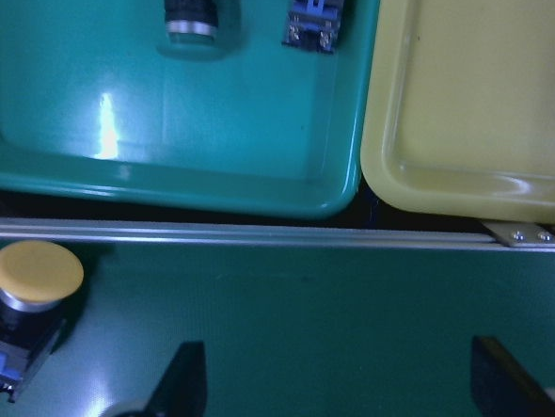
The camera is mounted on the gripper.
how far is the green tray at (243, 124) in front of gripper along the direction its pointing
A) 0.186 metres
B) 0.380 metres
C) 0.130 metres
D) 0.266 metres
C) 0.130 metres
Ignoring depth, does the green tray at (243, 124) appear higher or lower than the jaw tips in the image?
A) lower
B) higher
B) higher
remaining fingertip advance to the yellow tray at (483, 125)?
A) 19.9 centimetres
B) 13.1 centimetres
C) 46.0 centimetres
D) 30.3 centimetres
B) 13.1 centimetres
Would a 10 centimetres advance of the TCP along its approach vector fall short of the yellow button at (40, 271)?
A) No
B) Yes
A) No
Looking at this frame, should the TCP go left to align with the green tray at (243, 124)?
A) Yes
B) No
A) Yes
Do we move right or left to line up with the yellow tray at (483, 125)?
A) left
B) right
B) right
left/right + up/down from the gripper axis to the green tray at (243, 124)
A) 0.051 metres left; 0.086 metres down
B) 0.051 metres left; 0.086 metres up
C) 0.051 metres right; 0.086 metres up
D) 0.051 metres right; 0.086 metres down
B) 0.051 metres left; 0.086 metres up
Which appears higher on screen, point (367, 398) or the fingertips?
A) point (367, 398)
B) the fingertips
B) the fingertips
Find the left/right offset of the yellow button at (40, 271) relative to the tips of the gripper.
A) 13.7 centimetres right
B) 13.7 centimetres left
B) 13.7 centimetres left
